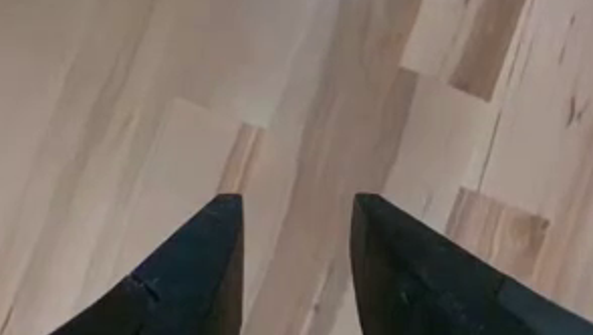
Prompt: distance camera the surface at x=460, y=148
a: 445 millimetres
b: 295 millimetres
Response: b

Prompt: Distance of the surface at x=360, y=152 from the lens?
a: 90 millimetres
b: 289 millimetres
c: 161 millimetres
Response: b

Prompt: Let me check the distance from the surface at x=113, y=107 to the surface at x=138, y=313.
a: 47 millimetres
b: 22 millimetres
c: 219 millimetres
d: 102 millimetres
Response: c

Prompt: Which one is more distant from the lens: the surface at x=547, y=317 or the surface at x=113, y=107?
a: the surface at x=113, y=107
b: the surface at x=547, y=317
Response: a

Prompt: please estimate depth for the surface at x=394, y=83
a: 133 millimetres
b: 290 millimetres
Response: b

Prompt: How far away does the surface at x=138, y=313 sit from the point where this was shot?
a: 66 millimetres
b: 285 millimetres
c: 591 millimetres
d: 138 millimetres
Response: a

